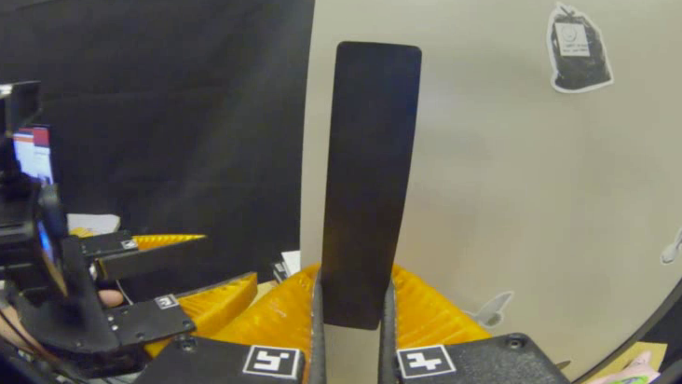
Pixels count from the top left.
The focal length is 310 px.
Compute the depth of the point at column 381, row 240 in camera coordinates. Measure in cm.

Approximately 11.8 cm.

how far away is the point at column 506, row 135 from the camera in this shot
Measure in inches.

Approximately 5.5 in.

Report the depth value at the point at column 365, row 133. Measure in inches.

Approximately 4.1 in.

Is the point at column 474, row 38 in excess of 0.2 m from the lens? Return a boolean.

False

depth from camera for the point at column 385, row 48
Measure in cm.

Approximately 9.1 cm.

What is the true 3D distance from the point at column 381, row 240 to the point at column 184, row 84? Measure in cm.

Approximately 52.8 cm.

